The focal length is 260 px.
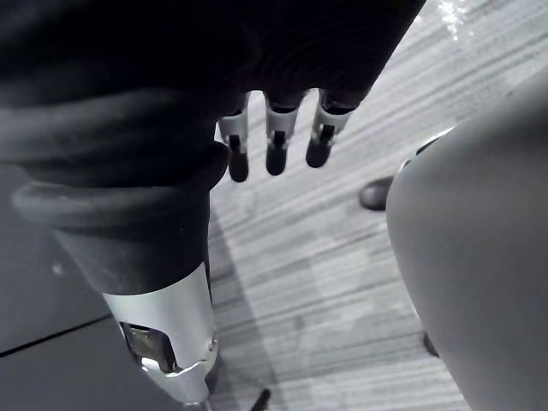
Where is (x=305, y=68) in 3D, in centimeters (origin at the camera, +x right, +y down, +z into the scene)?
(1.3, -4.7, 8.3)

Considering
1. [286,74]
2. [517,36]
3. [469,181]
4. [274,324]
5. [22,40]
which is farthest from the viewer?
[274,324]

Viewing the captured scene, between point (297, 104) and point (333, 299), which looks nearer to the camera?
point (297, 104)

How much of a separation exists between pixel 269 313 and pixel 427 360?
341 millimetres

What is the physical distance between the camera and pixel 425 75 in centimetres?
49.4

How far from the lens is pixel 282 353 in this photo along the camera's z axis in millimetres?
634

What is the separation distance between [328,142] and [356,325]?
51.6cm

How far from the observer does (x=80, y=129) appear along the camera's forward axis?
1.57 inches

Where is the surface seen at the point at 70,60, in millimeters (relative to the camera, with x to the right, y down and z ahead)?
(-27, -21, 36)

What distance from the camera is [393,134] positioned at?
52.0cm

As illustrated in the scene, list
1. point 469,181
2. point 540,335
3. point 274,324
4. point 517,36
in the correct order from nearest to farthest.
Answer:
1. point 540,335
2. point 469,181
3. point 517,36
4. point 274,324

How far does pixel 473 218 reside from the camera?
0.138 meters

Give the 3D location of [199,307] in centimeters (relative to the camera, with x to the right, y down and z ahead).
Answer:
(-1.8, 2.5, 7.1)

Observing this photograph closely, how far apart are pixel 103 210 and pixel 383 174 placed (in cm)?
55.8

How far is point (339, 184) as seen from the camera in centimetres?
56.6

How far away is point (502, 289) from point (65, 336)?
0.416 meters

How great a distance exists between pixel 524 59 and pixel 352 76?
58.2 cm

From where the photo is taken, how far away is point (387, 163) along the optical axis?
0.525 metres

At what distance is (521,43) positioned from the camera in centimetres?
43.1

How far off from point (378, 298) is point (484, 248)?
17.82 inches

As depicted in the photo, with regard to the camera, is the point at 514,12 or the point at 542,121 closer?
the point at 542,121

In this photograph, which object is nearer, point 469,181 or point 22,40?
point 22,40

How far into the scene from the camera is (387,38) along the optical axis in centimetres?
7.3
